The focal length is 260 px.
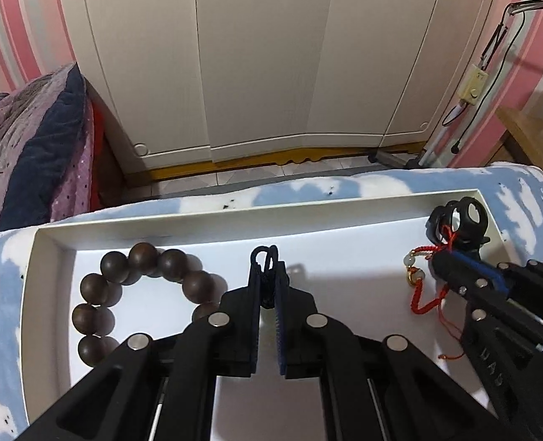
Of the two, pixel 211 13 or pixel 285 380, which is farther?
pixel 211 13

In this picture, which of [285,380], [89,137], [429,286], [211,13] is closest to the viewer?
[285,380]

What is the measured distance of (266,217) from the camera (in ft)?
0.466

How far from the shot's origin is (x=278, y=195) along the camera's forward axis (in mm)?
181

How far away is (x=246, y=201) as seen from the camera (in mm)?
175

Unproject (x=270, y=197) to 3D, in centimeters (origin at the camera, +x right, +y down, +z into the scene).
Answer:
(-0.1, -1.6, 17.9)

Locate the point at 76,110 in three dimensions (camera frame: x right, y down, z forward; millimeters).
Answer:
(-557, -305, 533)

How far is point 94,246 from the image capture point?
0.451ft

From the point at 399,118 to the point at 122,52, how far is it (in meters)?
1.140

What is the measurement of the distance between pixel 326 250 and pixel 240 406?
10.7 centimetres

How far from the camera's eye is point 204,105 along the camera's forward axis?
31.58 inches

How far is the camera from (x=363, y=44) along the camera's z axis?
690 millimetres

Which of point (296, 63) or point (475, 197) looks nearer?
point (475, 197)

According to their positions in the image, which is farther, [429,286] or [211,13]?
[211,13]

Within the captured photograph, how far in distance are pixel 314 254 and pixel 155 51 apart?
75.8 cm

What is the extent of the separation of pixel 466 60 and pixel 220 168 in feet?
4.128

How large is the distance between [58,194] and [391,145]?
4.511 feet

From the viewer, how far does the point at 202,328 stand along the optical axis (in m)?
0.072

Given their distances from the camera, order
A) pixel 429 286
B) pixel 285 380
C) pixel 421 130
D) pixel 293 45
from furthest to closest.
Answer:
pixel 421 130
pixel 293 45
pixel 429 286
pixel 285 380

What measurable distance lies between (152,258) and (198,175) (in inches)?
40.46

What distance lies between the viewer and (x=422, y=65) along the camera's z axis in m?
0.769

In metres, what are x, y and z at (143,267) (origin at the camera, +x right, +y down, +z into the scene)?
(-0.071, 0.027, 0.131)

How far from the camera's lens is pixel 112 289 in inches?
5.21
